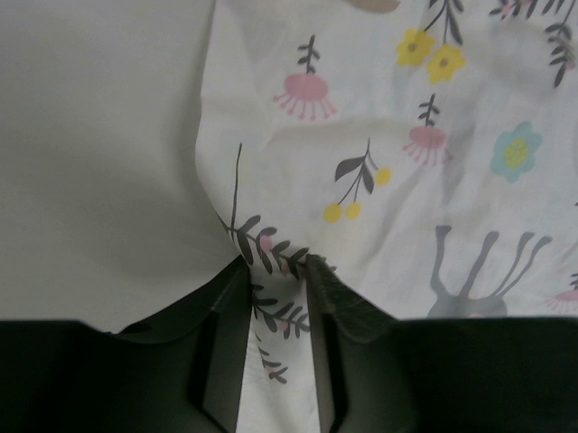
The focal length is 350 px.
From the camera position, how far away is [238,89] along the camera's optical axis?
127 millimetres

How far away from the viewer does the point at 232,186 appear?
0.430 feet

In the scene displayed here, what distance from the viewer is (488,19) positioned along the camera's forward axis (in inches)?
5.59

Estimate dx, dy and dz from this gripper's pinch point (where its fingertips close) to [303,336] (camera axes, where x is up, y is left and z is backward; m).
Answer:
(-0.035, -0.011, -0.007)

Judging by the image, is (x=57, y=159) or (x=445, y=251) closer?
(x=57, y=159)

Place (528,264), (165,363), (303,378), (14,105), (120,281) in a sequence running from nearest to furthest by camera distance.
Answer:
(165,363), (14,105), (120,281), (303,378), (528,264)

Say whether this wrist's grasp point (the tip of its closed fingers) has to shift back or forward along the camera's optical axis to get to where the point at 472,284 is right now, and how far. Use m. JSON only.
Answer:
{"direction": "forward", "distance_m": 0.027}

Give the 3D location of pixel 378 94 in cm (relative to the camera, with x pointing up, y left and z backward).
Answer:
(5.1, -3.5, -14.1)

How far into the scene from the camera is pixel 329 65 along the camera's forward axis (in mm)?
133

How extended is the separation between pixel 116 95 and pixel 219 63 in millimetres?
37

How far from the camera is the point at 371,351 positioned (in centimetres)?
4.2

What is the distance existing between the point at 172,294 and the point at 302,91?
0.316ft

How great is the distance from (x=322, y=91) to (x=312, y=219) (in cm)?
5.0

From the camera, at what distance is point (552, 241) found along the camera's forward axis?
7.13 inches

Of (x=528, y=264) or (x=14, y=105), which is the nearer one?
(x=14, y=105)

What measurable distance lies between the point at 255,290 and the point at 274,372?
0.043m

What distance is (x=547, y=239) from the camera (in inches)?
7.10

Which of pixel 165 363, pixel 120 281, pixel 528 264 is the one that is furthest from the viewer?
pixel 528 264

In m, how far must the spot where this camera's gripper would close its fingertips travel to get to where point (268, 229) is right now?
0.018

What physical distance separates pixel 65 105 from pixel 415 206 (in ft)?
0.467

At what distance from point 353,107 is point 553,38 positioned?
0.096 meters

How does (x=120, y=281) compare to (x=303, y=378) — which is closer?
(x=120, y=281)

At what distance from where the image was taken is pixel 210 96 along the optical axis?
0.125 m

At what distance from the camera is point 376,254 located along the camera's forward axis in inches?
6.26

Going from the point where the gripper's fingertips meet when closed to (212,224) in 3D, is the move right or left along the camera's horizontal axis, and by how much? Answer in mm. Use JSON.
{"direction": "left", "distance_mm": 26}

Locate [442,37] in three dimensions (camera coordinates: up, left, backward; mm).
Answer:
(74, -61, -140)

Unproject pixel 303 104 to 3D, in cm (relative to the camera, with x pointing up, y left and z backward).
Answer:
(4.5, -0.5, -13.4)
